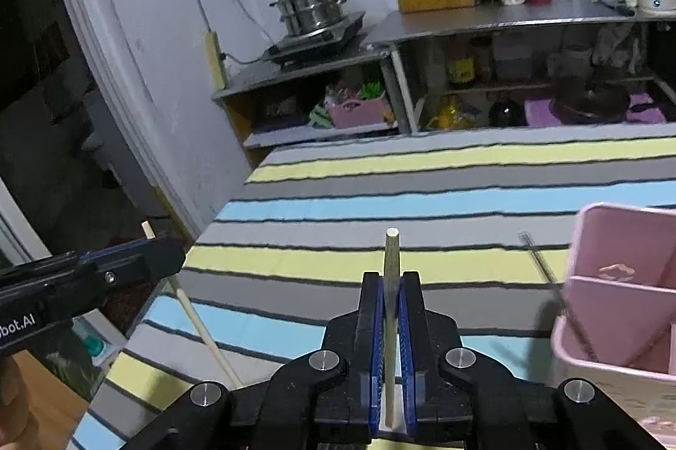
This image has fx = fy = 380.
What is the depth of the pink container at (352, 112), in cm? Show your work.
Physical size ≈ 21.8 cm
Edge pixels: (330, 117), (389, 107)
Apparent size = √((389 − 330)² + (117 − 107)²) = 60 px
Depth = focal length × physical size ÷ apparent size = 380 × 21.8 ÷ 60 = 138.1 cm
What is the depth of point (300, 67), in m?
1.255
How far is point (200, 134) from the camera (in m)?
1.344
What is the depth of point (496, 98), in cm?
155.3
